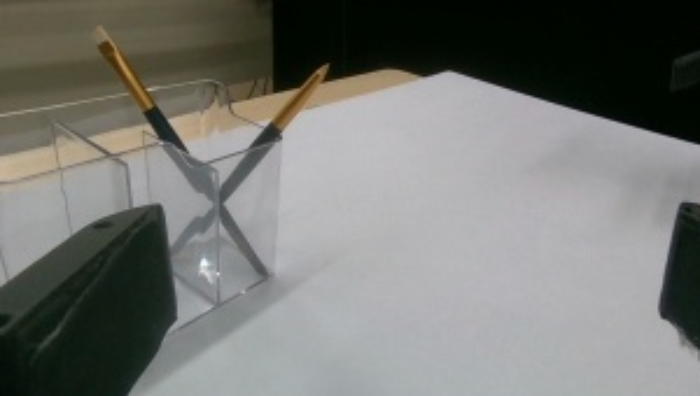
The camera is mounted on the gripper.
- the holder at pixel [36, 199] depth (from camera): 17 centimeters
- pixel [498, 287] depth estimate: 31 centimeters
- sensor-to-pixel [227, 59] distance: 190 centimeters
